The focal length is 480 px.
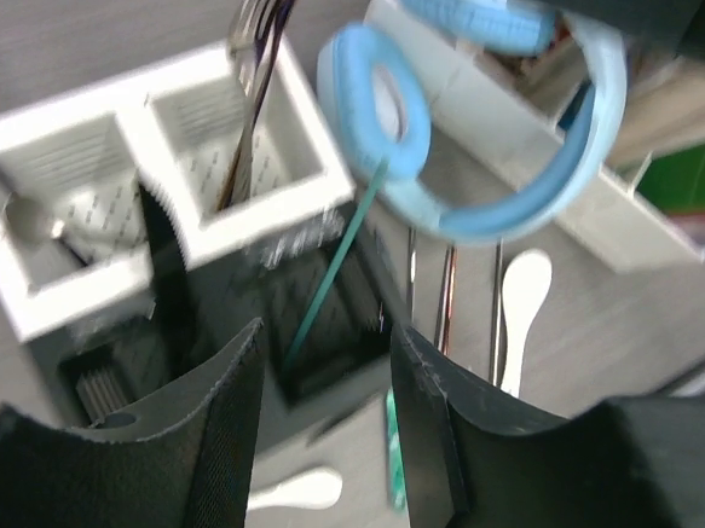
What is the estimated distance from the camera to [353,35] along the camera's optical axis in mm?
344

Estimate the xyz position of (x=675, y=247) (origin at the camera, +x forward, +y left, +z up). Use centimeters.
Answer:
(37.9, -25.7, 1.3)

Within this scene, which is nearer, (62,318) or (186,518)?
(186,518)

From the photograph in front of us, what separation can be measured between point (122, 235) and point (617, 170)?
385 millimetres

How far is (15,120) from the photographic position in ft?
0.769

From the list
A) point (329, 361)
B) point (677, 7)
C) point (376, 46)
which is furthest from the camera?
point (376, 46)

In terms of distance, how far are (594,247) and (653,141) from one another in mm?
141

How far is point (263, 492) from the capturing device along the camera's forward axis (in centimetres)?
36.2

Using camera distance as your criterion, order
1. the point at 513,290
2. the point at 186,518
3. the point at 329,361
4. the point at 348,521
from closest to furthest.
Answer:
1. the point at 186,518
2. the point at 329,361
3. the point at 348,521
4. the point at 513,290

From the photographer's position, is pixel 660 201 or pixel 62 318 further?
pixel 660 201

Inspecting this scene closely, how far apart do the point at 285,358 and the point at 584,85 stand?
0.282 metres

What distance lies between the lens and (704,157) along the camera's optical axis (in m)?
0.365

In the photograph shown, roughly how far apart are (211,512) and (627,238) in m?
0.424

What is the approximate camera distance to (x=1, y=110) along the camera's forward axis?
0.352m

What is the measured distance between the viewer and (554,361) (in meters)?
0.433

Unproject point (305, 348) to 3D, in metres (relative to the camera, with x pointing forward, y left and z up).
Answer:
(0.293, 0.029, -0.052)

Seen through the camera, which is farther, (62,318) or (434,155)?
(434,155)

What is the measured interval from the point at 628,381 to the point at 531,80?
29.1 cm

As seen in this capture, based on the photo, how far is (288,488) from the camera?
0.364m

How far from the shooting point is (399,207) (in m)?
0.388

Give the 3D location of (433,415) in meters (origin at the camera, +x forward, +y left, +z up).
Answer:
(0.080, -0.014, -0.026)

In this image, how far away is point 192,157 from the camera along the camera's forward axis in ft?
1.170

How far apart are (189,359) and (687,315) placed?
47.3 centimetres
